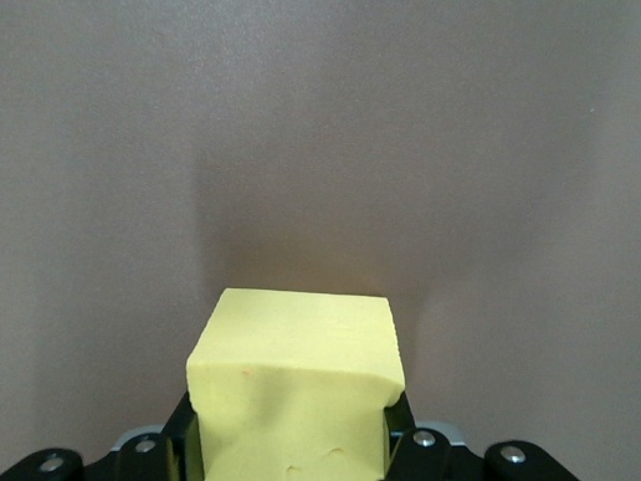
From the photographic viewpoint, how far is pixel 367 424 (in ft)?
0.418

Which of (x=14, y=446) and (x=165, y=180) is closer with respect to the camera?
(x=165, y=180)

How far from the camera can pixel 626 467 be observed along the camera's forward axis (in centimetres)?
20.8

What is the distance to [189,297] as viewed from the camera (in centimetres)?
18.4

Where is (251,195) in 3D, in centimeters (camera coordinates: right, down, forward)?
(-2.5, -1.7, 17.7)

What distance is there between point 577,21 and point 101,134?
17.3 centimetres

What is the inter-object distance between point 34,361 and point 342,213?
0.432 ft

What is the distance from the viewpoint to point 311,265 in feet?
0.602

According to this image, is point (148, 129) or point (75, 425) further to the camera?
point (75, 425)

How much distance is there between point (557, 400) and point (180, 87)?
19.3 cm

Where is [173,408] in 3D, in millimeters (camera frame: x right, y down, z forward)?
(-58, 66, 193)

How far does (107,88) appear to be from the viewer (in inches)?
6.56

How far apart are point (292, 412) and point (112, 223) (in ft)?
0.328

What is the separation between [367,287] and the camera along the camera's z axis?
186 mm

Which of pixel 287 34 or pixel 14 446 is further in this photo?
pixel 14 446

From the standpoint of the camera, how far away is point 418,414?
0.200 meters

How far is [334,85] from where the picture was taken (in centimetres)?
16.7

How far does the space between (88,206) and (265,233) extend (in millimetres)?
65

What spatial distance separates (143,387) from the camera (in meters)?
0.191

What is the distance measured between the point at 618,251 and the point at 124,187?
7.42 inches

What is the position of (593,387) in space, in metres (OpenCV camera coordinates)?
(0.113, 0.061, 0.198)
